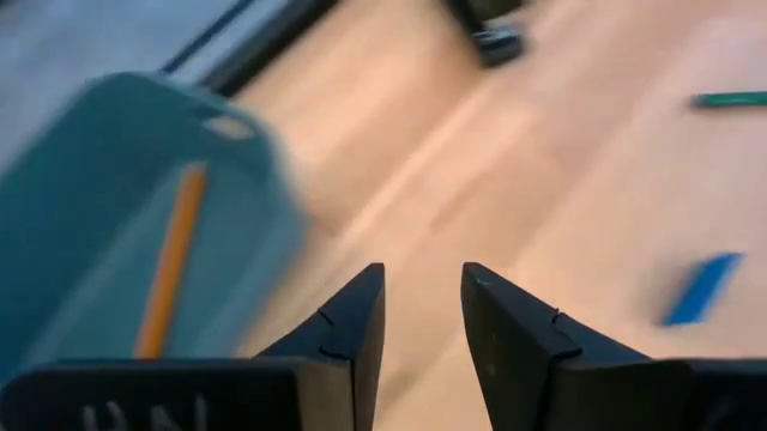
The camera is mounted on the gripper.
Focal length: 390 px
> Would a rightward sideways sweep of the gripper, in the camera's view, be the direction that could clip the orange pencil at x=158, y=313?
No.
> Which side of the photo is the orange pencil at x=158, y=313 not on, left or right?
Right.
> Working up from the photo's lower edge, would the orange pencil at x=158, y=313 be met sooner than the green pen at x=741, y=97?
Yes.
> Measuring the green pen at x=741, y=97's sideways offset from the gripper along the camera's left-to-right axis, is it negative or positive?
Positive.
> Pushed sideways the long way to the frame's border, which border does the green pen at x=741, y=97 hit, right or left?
Left.
